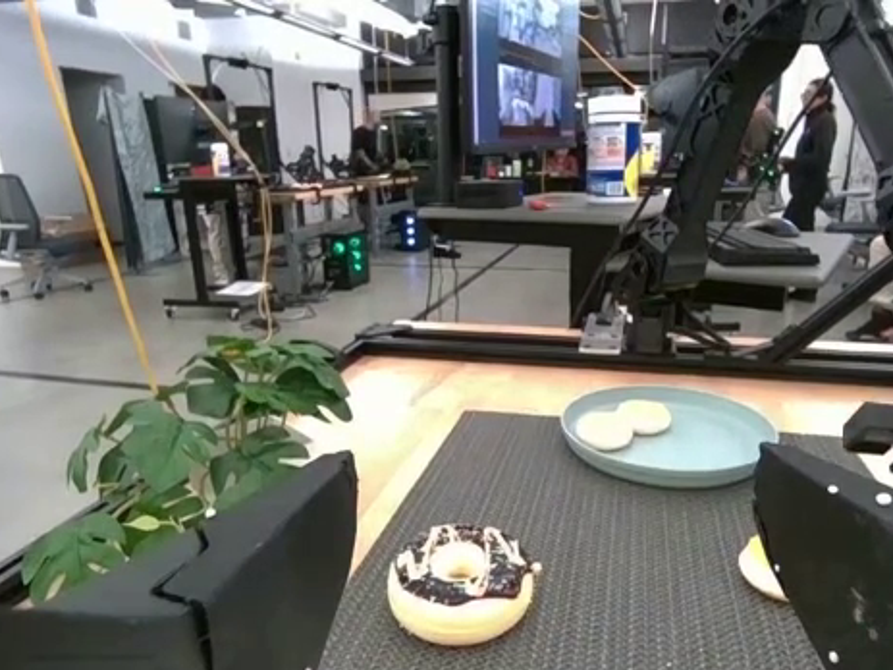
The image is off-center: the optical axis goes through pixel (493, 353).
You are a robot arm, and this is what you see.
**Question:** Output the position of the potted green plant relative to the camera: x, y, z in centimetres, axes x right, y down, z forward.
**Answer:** (-17.9, 5.9, 34.7)

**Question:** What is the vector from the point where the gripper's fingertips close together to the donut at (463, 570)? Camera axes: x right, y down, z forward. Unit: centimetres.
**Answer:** (-2.7, 10.3, 24.3)

